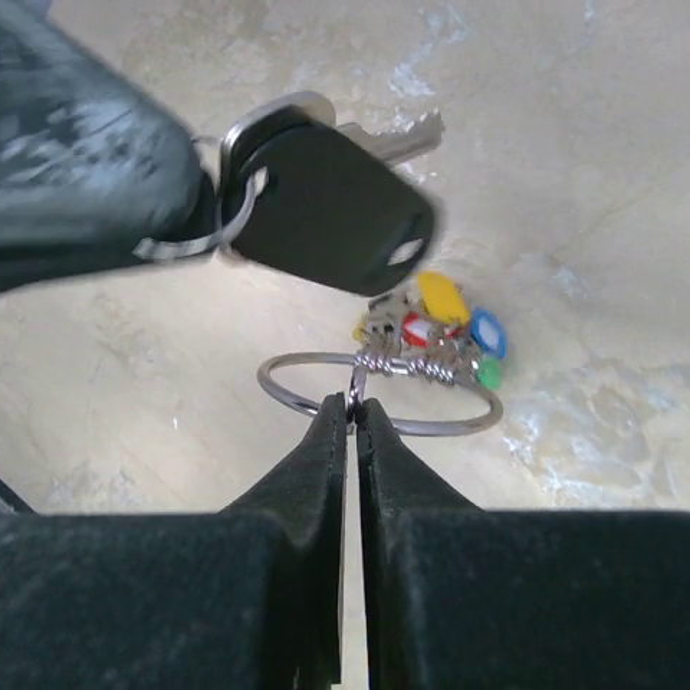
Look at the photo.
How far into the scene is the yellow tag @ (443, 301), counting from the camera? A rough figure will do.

around 30cm

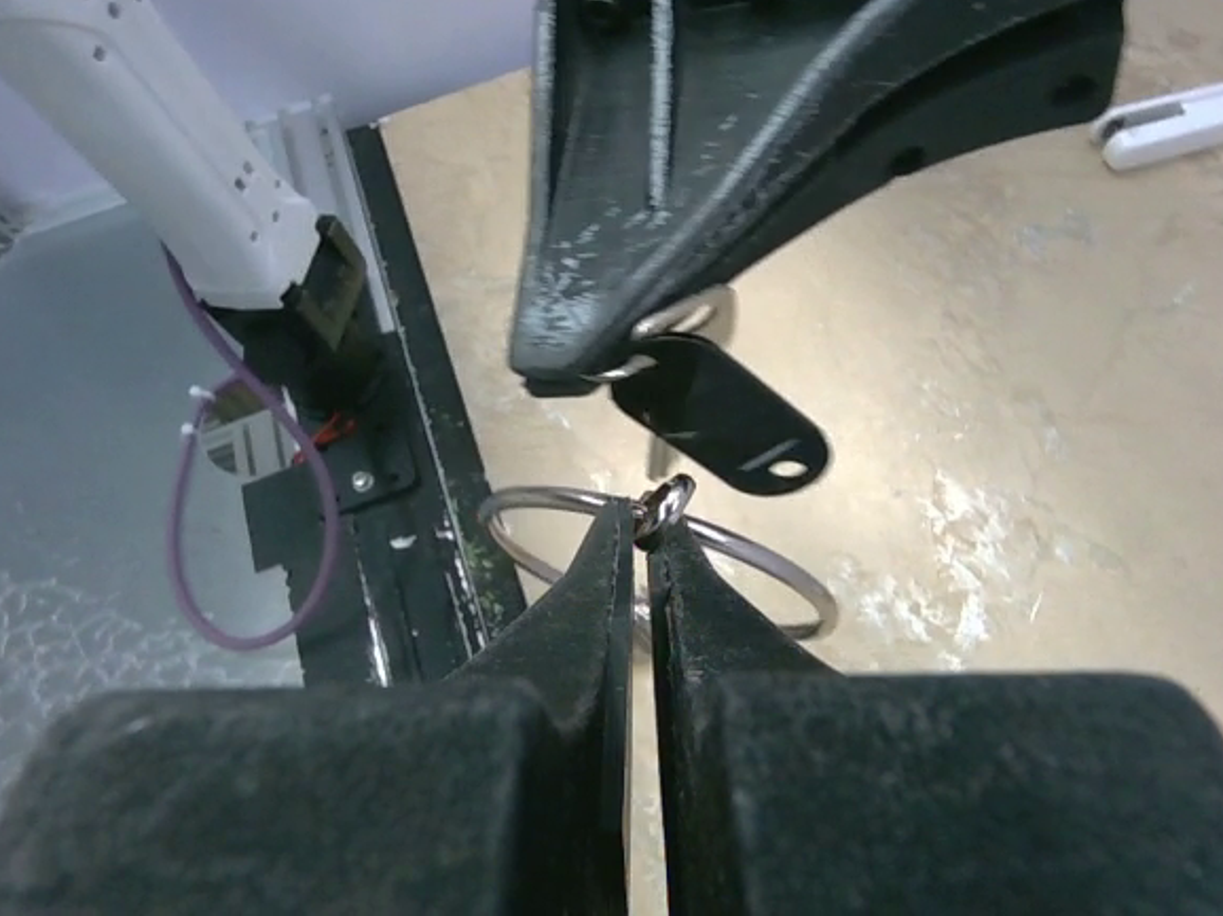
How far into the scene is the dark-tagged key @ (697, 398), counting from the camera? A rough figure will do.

around 15cm

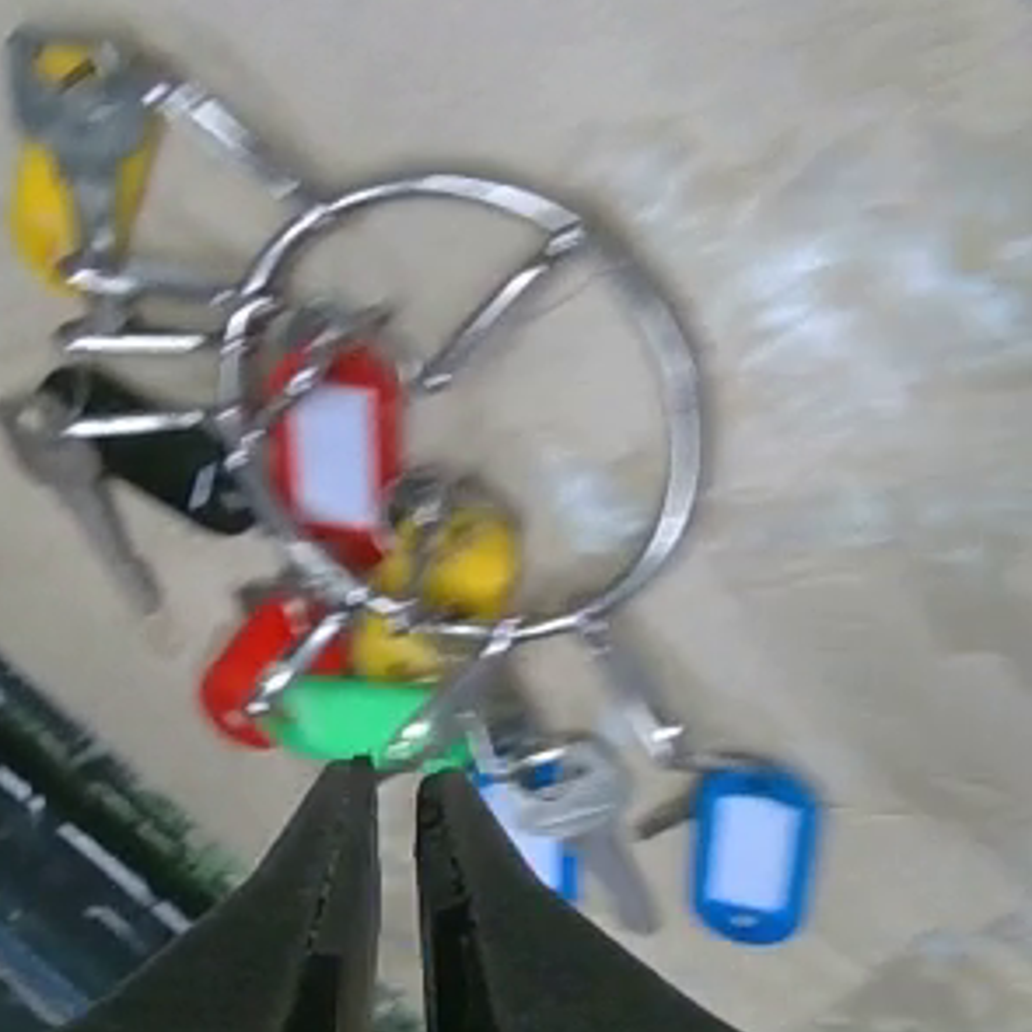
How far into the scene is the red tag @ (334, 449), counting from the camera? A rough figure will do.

around 24cm

